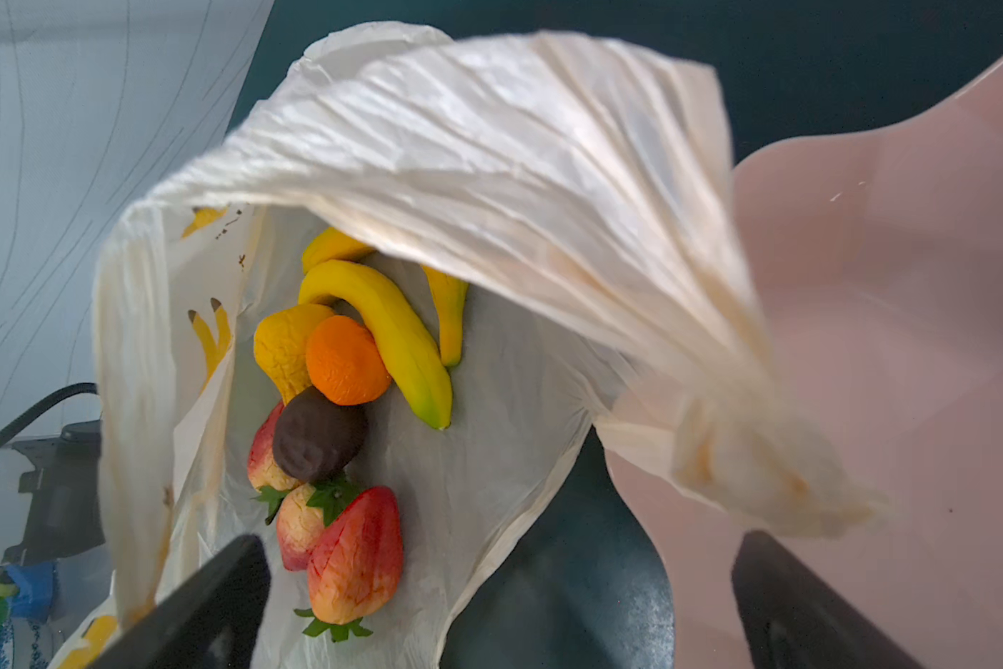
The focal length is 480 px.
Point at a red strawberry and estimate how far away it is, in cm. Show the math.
Location: (356, 559)
Edges: (310, 560), (402, 551)
Apparent size = √((402 − 310)² + (560 − 551)²) = 92 px
Physical size ≈ 5.2 cm
Distance = focal length × physical size / apparent size = 480 × 5.2 / 92 = 27.1 cm
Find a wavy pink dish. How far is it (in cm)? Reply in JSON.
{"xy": [956, 240], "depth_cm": 16.2}
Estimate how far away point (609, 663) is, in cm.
22.7
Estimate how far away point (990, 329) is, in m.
0.160
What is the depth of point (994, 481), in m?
0.155
